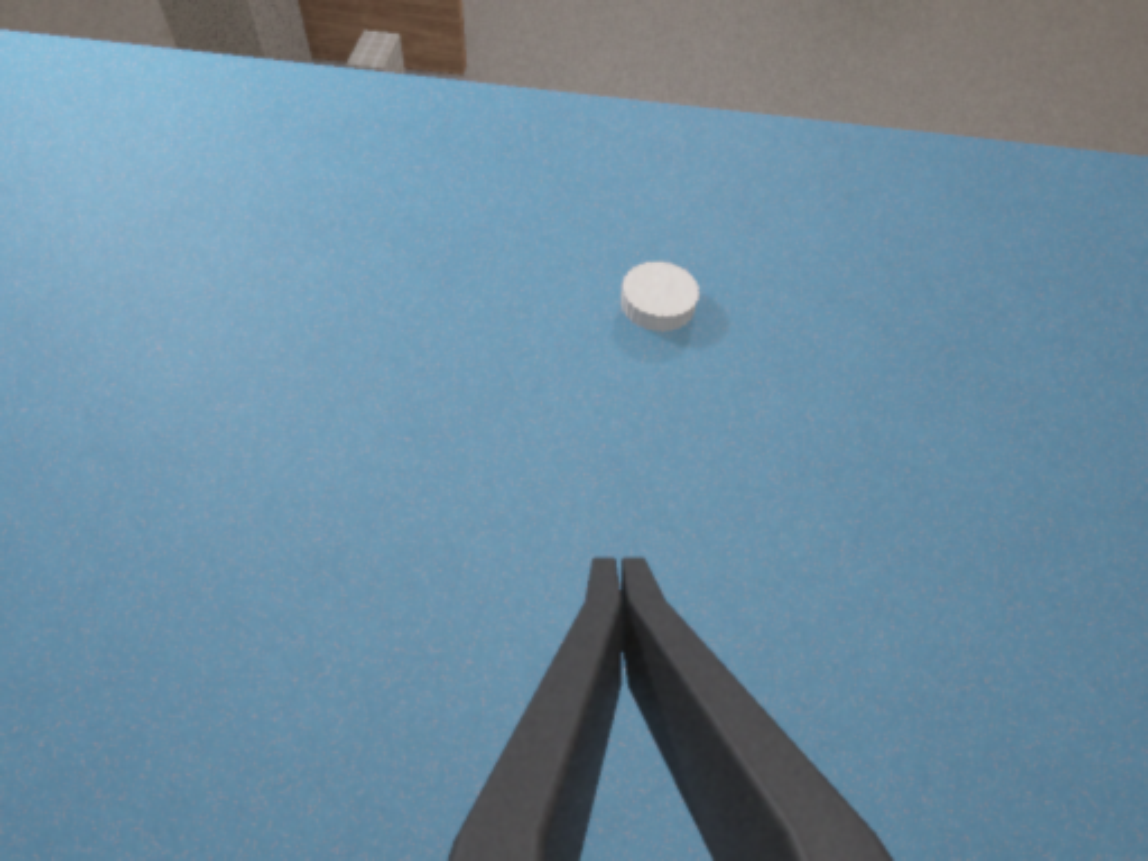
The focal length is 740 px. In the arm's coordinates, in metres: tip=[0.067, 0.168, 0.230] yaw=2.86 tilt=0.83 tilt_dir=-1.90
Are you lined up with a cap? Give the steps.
Cap: pixel (660, 297)
Where the gripper would land if it went straight down: (582, 738)
Error right in the image ≈ 0.045 m
Error up in the image ≈ 0.219 m
Image right, in the arm's axes = (cos(yaw), sin(yaw)) = (cos(2.86), sin(2.86)) = (-0.961, 0.278)
Image up, in the arm's axes = (-sin(yaw), cos(yaw)) = (-0.278, -0.961)
Move = error right · image right + error up · image up = 0.045 · (-0.961, 0.278) + 0.219 · (-0.278, -0.961) = (-0.104, -0.198) m
New position = tip + move = (0.067, 0.168) + (-0.104, -0.198) = (-0.037, -0.030) m
Length of the move = √((-0.104)² + (-0.198)²) = 0.224 m
Lined up (within 0.02 m)? 0.224 ≥ 0.02, so no
